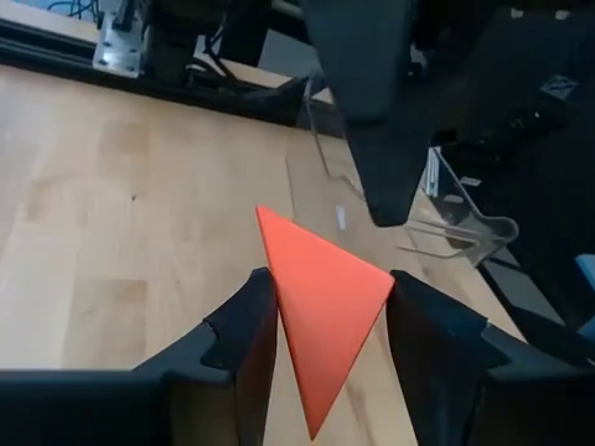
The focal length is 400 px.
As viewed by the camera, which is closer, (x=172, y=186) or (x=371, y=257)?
(x=172, y=186)

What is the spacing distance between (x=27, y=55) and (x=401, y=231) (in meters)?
0.459

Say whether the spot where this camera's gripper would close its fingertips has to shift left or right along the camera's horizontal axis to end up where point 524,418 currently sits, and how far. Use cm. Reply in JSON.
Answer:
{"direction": "right", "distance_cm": 2.0}

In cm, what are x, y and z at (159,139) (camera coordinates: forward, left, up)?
(43.2, 15.0, 9.0)

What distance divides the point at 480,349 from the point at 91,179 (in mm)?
362

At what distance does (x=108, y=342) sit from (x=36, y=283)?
65 millimetres

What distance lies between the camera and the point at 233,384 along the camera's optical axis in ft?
0.198

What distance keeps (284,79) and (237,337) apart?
674 millimetres

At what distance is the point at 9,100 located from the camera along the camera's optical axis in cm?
38.6

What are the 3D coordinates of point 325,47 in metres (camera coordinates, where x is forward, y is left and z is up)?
(0.107, -0.007, 0.047)

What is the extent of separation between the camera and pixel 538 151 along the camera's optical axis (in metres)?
0.774

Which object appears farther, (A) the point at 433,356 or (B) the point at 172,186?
(B) the point at 172,186

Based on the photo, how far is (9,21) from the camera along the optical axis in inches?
17.95

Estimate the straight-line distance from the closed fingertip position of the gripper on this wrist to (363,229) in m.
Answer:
0.349

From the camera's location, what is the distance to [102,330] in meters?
0.257

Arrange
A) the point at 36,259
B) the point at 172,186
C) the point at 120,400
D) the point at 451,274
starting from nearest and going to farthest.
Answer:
the point at 120,400 → the point at 36,259 → the point at 172,186 → the point at 451,274

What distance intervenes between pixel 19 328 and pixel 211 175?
9.02 inches

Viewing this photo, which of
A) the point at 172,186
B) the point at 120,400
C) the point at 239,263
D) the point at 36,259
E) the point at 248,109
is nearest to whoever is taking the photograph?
the point at 120,400

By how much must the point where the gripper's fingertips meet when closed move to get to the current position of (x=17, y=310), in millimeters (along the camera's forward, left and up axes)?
(136, 183, -35)

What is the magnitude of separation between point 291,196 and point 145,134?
0.172m

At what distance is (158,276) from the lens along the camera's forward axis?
0.998ft

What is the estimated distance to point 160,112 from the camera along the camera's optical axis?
0.472 meters

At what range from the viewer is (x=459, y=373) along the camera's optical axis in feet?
0.217

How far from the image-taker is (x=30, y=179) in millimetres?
326

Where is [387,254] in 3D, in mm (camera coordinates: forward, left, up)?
(434, -97, -34)

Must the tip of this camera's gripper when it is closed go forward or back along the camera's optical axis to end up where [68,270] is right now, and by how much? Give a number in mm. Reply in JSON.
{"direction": "forward", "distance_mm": 170}
